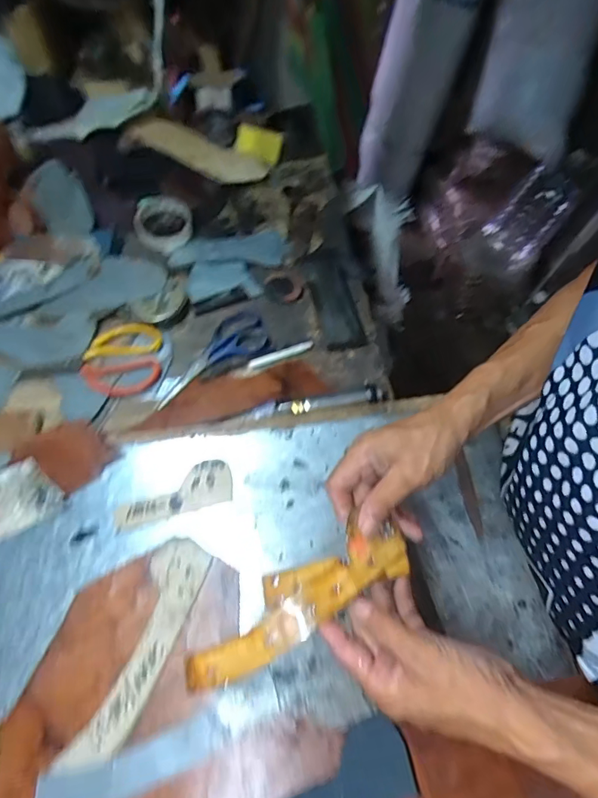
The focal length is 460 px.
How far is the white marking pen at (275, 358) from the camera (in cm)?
60.0
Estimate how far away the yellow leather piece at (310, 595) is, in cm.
35.8
